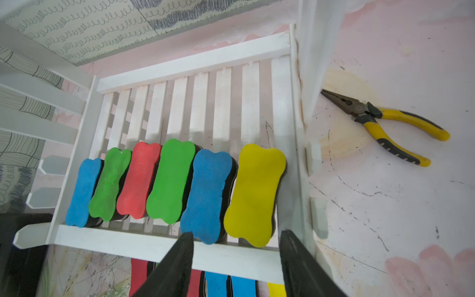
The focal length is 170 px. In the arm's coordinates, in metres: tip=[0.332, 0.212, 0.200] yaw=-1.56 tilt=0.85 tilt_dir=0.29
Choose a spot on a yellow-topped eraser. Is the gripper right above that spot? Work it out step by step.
Yellow-topped eraser: pixel (248, 217)
Going straight down, the gripper lands at: (249, 232)
Offset right in the picture ≈ -0.001 m
Offset up in the picture ≈ 0.010 m
Picture right, in the arm's axes = (cos(yaw), sin(yaw)) = (cos(-1.56), sin(-1.56)) = (0.011, -1.000)
Picture up, in the arm's axes = (-sin(yaw), cos(yaw)) = (1.000, 0.011)
Move = offset right × picture right + offset up × picture up = -0.001 × (0.011, -1.000) + 0.010 × (1.000, 0.011) = (0.010, 0.001) m
New position = tip + move = (0.332, 0.212) + (0.010, 0.001) = (0.342, 0.213) m
Length of the move = √(0.010² + 0.001²) = 0.010 m
Lined up (within 0.02 m)? 0.010 < 0.02, so yes
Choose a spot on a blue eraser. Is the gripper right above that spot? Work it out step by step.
Blue eraser: pixel (215, 167)
Going straight down, the gripper lands at: (249, 232)
Offset right in the picture ≈ -0.029 m
Offset up in the picture ≈ 0.047 m
Picture right, in the arm's axes = (cos(yaw), sin(yaw)) = (cos(-1.56), sin(-1.56)) = (0.011, -1.000)
Picture up, in the arm's axes = (-sin(yaw), cos(yaw)) = (1.000, 0.011)
Move = offset right × picture right + offset up × picture up = -0.029 × (0.011, -1.000) + 0.047 × (1.000, 0.011) = (0.047, 0.030) m
New position = tip + move = (0.332, 0.212) + (0.047, 0.030) = (0.379, 0.242) m
Length of the move = √(0.047² + 0.030²) = 0.056 m
Lined up (within 0.02 m)? 0.056 ≥ 0.02, so no
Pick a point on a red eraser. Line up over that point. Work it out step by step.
Red eraser: pixel (146, 153)
Going straight down, the gripper lands at: (249, 232)
Offset right in the picture ≈ -0.108 m
Offset up in the picture ≈ 0.066 m
Picture right, in the arm's axes = (cos(yaw), sin(yaw)) = (cos(-1.56), sin(-1.56)) = (0.011, -1.000)
Picture up, in the arm's axes = (-sin(yaw), cos(yaw)) = (1.000, 0.011)
Move = offset right × picture right + offset up × picture up = -0.108 × (0.011, -1.000) + 0.066 × (1.000, 0.011) = (0.065, 0.109) m
New position = tip + move = (0.332, 0.212) + (0.065, 0.109) = (0.397, 0.321) m
Length of the move = √(0.065² + 0.109²) = 0.127 m
Lined up to begin with (within 0.02 m)? 0.127 ≥ 0.02, so no
